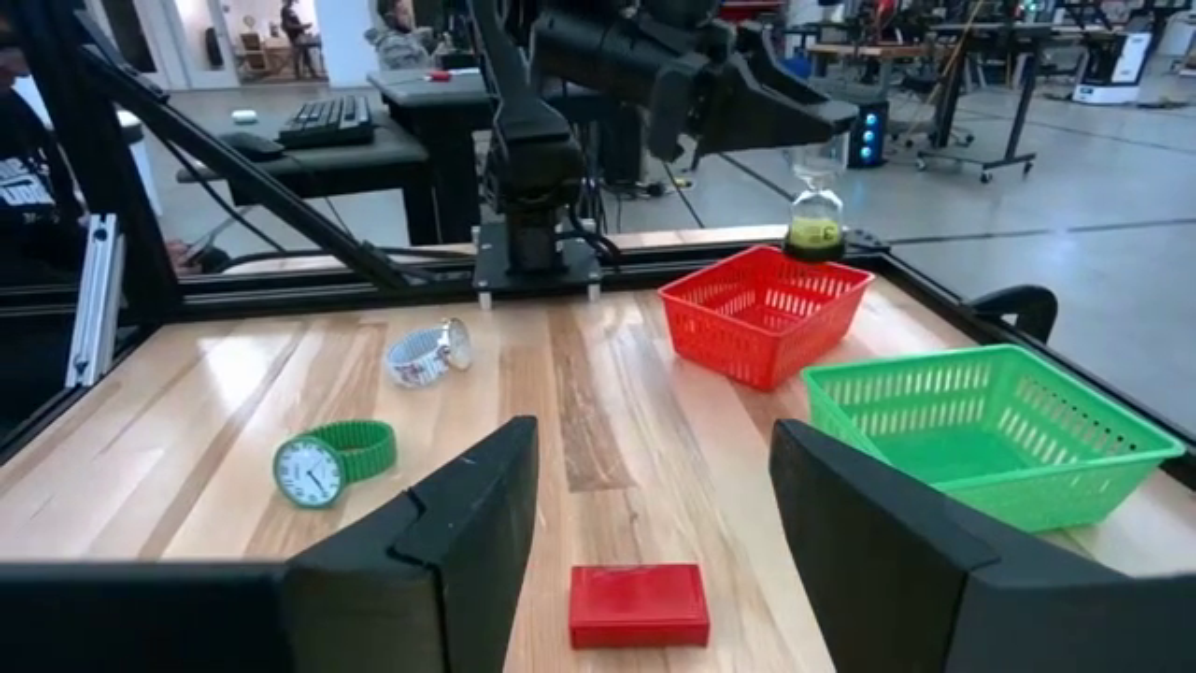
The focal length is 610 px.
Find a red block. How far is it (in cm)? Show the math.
Pixel: (638, 604)
Opposite edges: (570, 607), (704, 605)
Apparent size = sqrt((704 - 570)^2 + (607 - 605)^2) = 134 px
Physical size: about 6.1 cm
Distance = focal length * physical size / apparent size = 610 * 6.1 / 134 = 27.8 cm
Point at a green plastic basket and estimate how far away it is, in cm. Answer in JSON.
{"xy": [974, 417], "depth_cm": 39.6}
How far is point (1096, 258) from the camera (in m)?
2.964
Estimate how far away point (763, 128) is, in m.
0.370
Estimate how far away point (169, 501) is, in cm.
36.0
